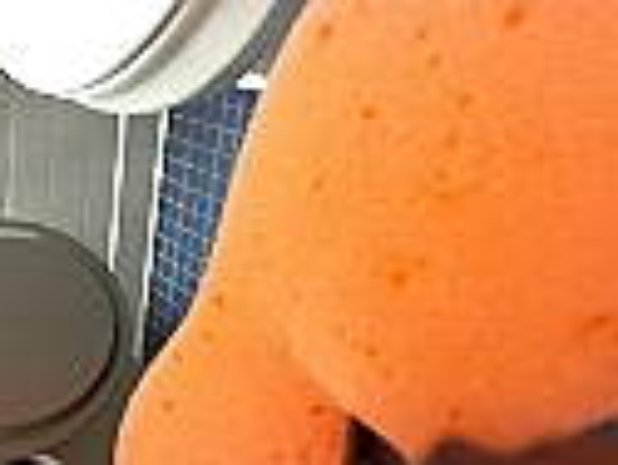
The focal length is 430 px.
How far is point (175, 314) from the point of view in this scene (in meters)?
1.153

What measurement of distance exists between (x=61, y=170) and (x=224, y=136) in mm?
374

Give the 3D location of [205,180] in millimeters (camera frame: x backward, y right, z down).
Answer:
(-1034, -247, -124)

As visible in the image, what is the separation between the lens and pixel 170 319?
1.173 metres

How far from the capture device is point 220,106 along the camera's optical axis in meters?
0.976

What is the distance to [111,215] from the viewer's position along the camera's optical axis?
3.606 ft

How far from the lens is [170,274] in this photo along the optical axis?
115.6 cm

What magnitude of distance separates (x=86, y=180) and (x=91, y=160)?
0.048 m

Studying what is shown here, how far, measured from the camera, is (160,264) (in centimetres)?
117.8

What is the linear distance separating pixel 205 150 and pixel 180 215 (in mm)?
188

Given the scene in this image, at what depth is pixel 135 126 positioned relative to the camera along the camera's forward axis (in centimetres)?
106.6

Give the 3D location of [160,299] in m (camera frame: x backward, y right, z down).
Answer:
(-1.192, -0.408, 0.184)

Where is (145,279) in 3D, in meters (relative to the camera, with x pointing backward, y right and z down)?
(-1.215, -0.457, 0.132)

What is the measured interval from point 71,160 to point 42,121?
4.07 inches

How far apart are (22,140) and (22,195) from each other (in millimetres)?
117

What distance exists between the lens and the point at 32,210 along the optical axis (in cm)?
95.1

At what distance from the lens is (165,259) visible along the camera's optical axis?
1163 millimetres
